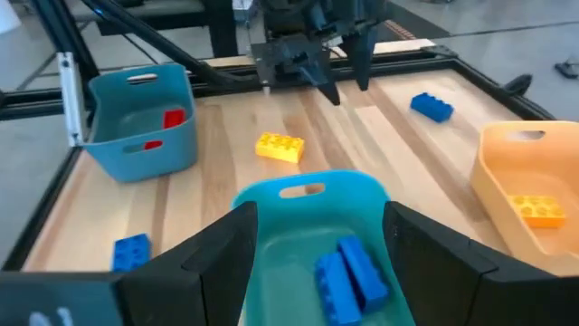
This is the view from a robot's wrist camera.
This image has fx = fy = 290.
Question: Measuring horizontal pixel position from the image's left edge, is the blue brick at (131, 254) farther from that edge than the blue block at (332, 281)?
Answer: no

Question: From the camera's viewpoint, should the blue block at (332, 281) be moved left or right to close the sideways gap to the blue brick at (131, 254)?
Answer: left

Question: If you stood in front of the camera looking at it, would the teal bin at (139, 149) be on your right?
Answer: yes

